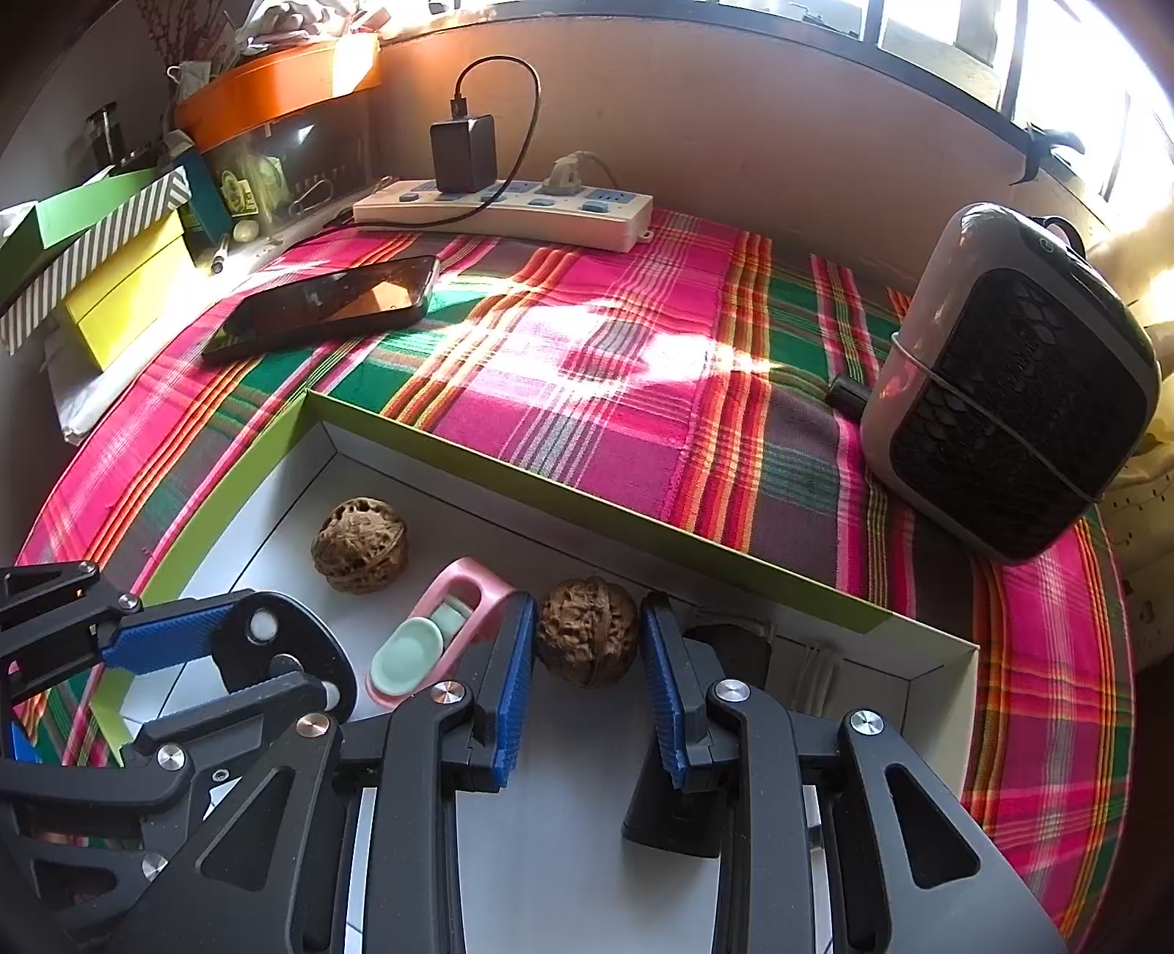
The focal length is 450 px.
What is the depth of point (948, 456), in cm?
12.8
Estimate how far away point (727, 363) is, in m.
0.21
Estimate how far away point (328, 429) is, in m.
0.15
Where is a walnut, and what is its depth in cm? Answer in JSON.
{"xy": [588, 641], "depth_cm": 10.5}
